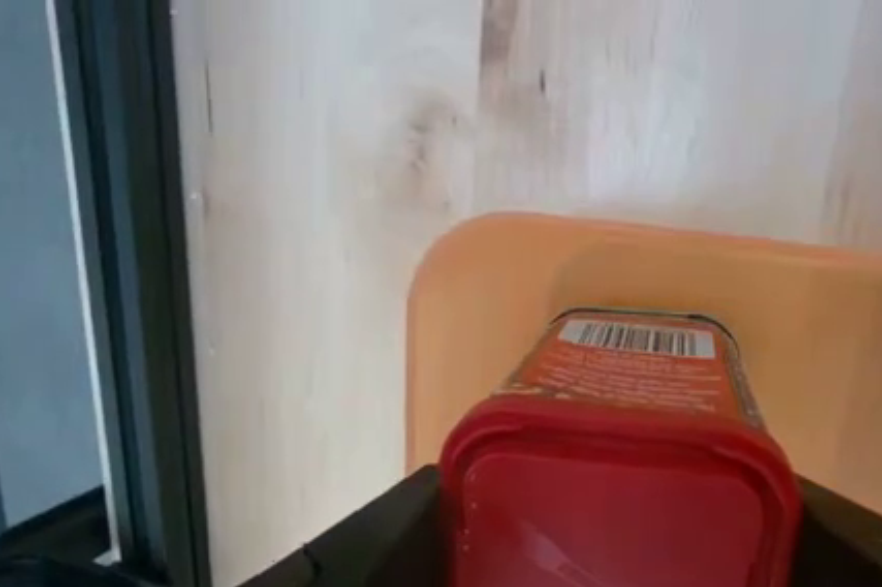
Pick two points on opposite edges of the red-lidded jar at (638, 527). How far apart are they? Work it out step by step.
Actual size ≈ 4.4 cm
Endpoints: (448, 526), (793, 529)
Size in pixels = √((793 - 448)² + (529 - 526)²) = 345 px
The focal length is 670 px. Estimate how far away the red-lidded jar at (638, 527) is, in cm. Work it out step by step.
Distance = focal length · actual size / size in pixels = 670 · 4.4 / 345 = 8.5 cm
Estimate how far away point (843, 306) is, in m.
0.16
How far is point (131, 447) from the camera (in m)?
0.22
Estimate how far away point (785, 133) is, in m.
0.15
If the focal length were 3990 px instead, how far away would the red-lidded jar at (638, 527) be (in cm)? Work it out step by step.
Distance = focal length · actual size / size in pixels = 3990 · 4.4 / 345 = 50.9 cm
